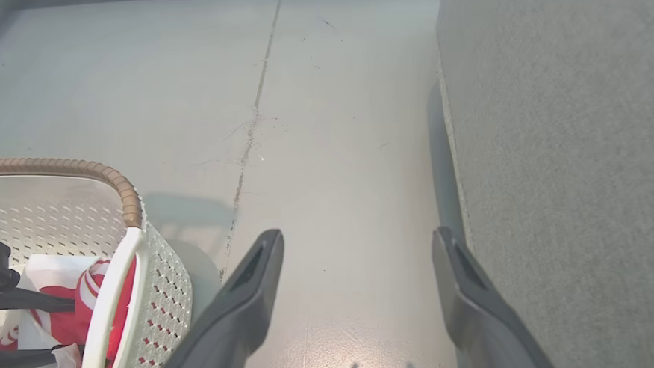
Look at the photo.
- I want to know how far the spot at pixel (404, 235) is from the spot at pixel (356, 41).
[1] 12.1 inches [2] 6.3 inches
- 1
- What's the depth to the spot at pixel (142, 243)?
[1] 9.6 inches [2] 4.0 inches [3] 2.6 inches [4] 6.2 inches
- 1
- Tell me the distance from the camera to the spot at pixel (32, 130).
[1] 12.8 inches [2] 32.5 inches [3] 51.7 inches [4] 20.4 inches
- 4
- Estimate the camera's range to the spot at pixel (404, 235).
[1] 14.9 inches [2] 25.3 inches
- 1
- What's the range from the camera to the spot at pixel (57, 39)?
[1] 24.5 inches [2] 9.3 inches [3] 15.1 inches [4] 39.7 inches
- 1
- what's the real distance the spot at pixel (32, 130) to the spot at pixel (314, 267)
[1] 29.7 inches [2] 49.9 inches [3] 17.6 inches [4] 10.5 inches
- 3
